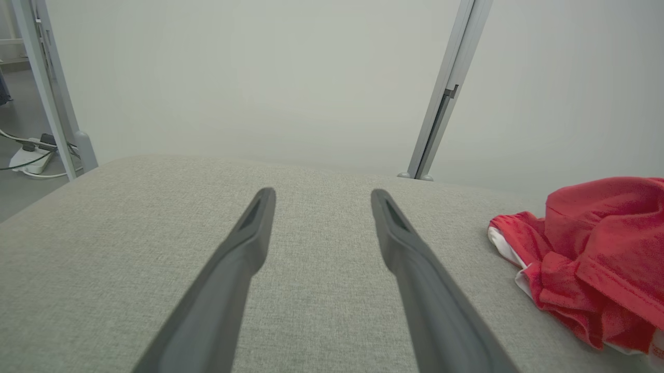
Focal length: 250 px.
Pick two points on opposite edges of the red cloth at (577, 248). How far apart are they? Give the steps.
Physical span ≈ 13.4 cm
Edges: (577, 185), (577, 335)
Span in the image = 335 - 185 = 150 px
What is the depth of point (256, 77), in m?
0.640
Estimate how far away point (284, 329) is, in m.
0.187
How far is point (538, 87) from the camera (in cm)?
62.5
